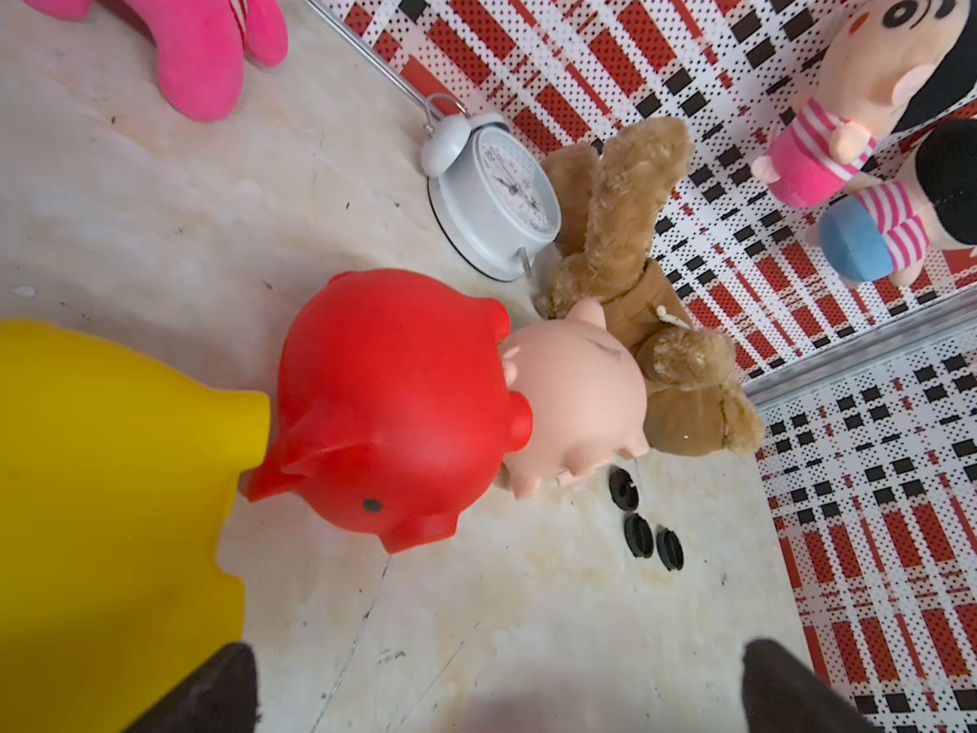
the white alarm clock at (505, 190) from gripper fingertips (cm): 37.6
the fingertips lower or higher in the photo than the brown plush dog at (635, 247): lower
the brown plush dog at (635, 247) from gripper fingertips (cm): 36.9
